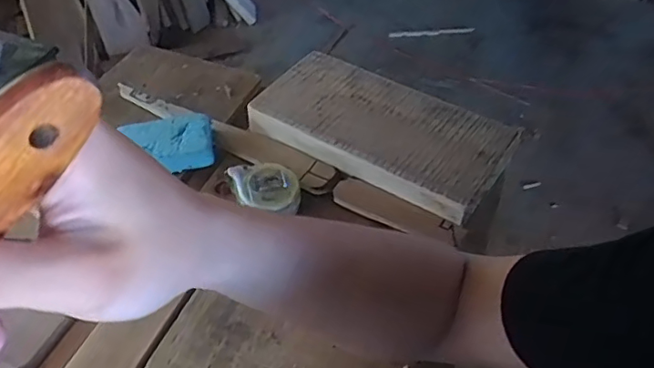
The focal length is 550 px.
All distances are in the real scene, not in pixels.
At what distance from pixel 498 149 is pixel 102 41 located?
6.811ft

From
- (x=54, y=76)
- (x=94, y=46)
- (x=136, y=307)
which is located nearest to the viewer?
(x=54, y=76)

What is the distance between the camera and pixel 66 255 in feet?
0.549

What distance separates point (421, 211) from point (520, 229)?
1.252 metres

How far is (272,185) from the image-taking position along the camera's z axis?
1.735 ft

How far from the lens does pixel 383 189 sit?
552 mm

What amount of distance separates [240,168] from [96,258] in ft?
1.246

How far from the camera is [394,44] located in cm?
237.0

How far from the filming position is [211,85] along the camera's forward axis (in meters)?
0.692

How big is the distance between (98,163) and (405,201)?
15.59 inches

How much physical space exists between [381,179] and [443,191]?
2.49 inches

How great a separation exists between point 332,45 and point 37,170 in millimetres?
2307

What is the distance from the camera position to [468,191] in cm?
52.4

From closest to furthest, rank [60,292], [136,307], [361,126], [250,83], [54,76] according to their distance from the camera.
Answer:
[54,76] → [60,292] → [136,307] → [361,126] → [250,83]

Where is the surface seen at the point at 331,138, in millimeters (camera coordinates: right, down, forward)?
(4, -47, 561)

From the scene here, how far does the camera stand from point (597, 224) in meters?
1.782

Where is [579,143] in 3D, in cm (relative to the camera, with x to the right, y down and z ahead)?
(82.4, -13.2, 180.0)

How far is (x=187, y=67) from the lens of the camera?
71.3cm

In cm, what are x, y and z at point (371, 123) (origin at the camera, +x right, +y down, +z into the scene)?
(4.7, -6.4, 58.3)

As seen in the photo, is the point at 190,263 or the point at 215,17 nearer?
the point at 190,263

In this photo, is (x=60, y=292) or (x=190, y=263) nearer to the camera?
(x=60, y=292)

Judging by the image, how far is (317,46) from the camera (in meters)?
2.466

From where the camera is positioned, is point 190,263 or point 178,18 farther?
point 178,18
